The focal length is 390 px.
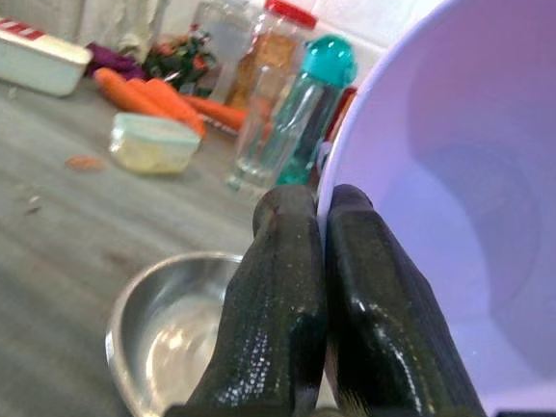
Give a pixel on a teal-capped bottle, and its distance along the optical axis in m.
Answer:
(312, 103), 0.455 m

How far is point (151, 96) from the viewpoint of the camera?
0.577 m

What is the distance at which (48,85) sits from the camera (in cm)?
50.1

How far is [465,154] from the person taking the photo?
0.406 feet

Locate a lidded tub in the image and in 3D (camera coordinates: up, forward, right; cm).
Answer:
[152, 142], at (6.8, 39.5, -12.8)

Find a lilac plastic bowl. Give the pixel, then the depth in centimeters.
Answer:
[464,200], 12.9 centimeters

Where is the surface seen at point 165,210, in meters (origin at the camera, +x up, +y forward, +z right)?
(-0.002, 0.349, -0.101)

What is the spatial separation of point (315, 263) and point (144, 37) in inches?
38.93

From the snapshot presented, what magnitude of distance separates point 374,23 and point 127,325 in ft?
2.346

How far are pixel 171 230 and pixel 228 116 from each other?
41.6 cm

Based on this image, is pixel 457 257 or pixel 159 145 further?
pixel 159 145

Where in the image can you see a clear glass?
(259, 133)

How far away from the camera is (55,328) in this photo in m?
0.194

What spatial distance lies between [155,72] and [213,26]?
184 millimetres

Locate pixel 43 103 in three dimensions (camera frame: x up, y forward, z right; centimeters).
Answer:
(12.8, 46.9, -28.5)

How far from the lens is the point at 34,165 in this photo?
330 millimetres

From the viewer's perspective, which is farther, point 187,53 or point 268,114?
point 187,53

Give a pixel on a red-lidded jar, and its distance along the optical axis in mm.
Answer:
(274, 46), 694 mm

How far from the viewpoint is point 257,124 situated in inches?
18.15

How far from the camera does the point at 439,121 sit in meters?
0.116

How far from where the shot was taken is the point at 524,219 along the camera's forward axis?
0.132 m

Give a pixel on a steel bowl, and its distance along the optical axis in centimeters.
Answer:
(169, 340), 20.7 centimeters

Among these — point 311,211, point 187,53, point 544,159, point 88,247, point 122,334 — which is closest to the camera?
point 311,211
